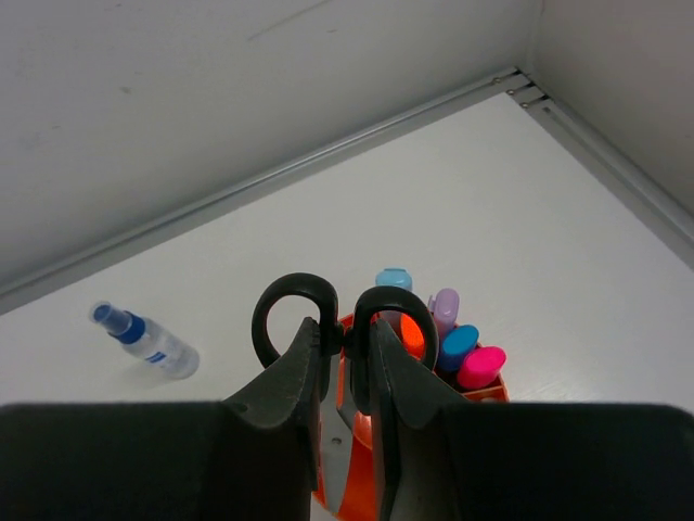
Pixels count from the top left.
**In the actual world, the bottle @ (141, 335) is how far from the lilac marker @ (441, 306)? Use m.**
Looks like 0.233 m.

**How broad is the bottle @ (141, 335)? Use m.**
0.031 m wide.

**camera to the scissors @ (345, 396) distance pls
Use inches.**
It's about 5.8 in away.

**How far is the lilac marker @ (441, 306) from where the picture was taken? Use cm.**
Roughly 25.5 cm from the viewpoint.

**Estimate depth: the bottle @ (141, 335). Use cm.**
Around 33.1 cm.

